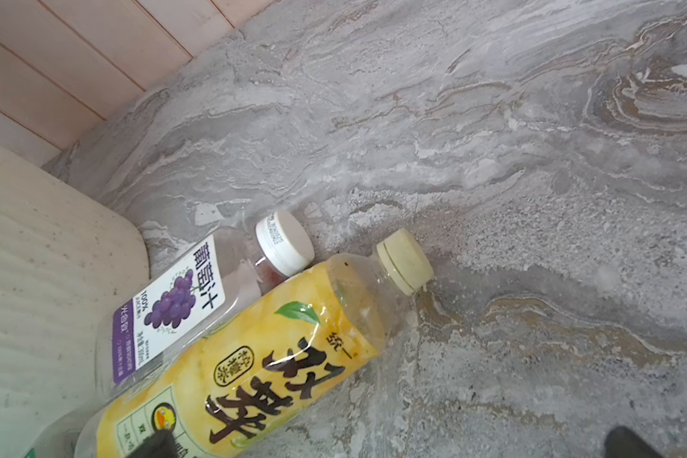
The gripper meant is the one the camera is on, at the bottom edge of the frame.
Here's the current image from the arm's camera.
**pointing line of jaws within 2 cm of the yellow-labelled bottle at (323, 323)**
No.

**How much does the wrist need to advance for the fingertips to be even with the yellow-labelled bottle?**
9.8 cm.

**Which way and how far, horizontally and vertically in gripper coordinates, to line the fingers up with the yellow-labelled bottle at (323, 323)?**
2.9 cm to the left, 5.0 cm down.

